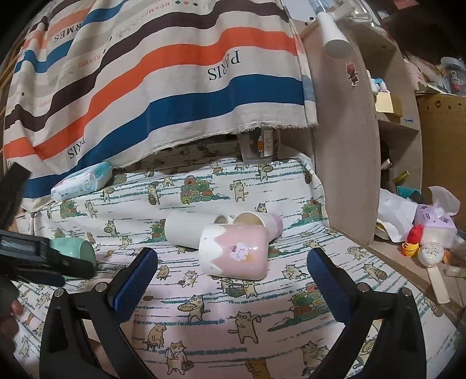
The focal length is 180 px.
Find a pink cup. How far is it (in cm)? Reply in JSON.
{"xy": [232, 250], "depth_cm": 22.9}
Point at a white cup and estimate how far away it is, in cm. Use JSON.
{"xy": [185, 226], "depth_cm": 33.7}
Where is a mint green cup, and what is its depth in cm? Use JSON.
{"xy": [84, 246], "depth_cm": 25.5}
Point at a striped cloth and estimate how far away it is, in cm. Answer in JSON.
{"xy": [105, 73], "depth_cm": 31.3}
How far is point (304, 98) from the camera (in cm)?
34.3
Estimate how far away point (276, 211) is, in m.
0.440
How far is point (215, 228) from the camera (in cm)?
25.7
